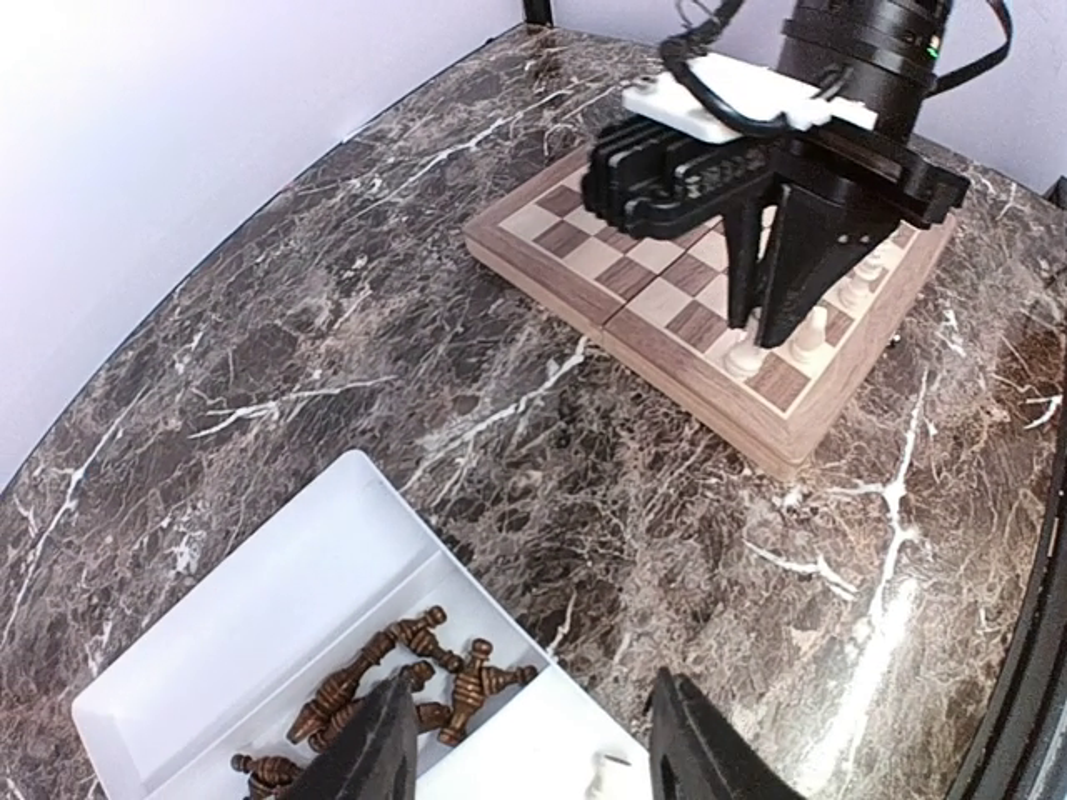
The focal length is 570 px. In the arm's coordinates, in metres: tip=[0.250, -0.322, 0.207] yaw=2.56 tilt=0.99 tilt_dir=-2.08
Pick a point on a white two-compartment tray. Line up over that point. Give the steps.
White two-compartment tray: at (212, 684)
Going straight down, the gripper lands at: (578, 719)
Offset right in the picture ≈ -0.217 m
Offset up in the picture ≈ 0.007 m
Picture right, in the arm's axes = (cos(yaw), sin(yaw)) = (cos(2.56), sin(2.56)) = (-0.836, 0.549)
Picture up, in the arm's axes = (-sin(yaw), cos(yaw)) = (-0.549, -0.836)
Move = offset right * picture right + offset up * picture up = -0.217 * (-0.836, 0.549) + 0.007 * (-0.549, -0.836) = (0.178, -0.125) m
New position = tip + move = (0.250, -0.322) + (0.178, -0.125) = (0.428, -0.447) m
Length of the move = sqrt(0.178^2 + (-0.125)^2) = 0.218 m
Lined up already (within 0.02 m)? 0.218 >= 0.02, so no
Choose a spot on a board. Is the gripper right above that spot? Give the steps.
Board: at (646, 299)
Going straight down, the gripper lands at: (578, 719)
Offset right in the picture ≈ 0.057 m
Offset up in the picture ≈ 0.239 m
Picture right, in the arm's axes = (cos(yaw), sin(yaw)) = (cos(2.56), sin(2.56)) = (-0.836, 0.549)
Picture up, in the arm's axes = (-sin(yaw), cos(yaw)) = (-0.549, -0.836)
Move = offset right * picture right + offset up * picture up = 0.057 * (-0.836, 0.549) + 0.239 * (-0.549, -0.836) = (-0.179, -0.169) m
New position = tip + move = (0.250, -0.322) + (-0.179, -0.169) = (0.071, -0.491) m
Length of the move = sqrt((-0.179)^2 + (-0.169)^2) = 0.246 m
Lined up (within 0.02 m)? 0.246 >= 0.02, so no
